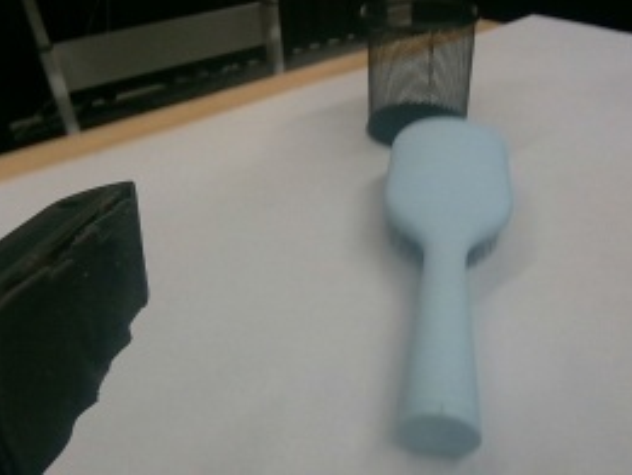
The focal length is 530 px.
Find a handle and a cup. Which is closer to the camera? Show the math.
Handle: pixel (441, 342), depth ≈ 20.9 cm
Cup: pixel (420, 61), depth ≈ 37.2 cm
Comparison: 20.9 < 37.2
Answer: handle
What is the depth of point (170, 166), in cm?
40.5
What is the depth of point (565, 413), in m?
0.216
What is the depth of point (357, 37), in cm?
275.9
